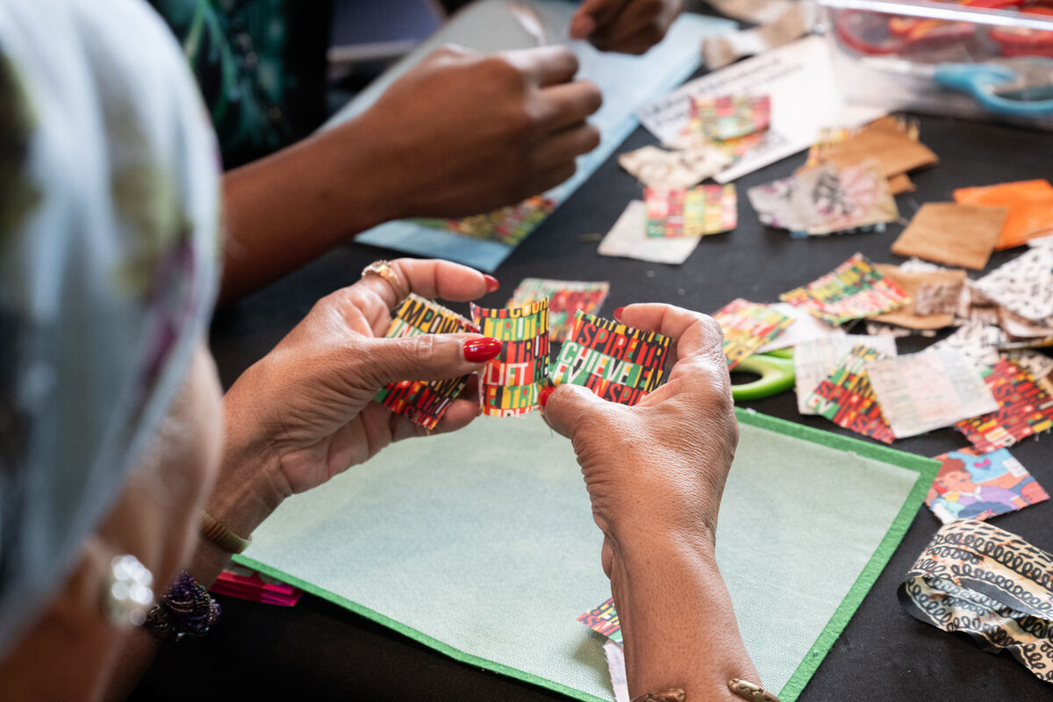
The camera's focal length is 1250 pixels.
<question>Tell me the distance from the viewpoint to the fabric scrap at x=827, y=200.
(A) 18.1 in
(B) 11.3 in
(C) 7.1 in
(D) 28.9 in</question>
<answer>(D)</answer>
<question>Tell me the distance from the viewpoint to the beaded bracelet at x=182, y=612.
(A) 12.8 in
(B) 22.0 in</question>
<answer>(B)</answer>
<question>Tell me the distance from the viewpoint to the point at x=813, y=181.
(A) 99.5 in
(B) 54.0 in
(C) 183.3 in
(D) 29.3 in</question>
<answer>(D)</answer>
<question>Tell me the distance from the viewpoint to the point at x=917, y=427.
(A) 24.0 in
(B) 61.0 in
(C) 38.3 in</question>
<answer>(A)</answer>
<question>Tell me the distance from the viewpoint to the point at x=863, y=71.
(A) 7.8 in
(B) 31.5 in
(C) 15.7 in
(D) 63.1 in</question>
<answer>(B)</answer>
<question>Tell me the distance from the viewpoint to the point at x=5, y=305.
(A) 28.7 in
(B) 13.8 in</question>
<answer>(B)</answer>
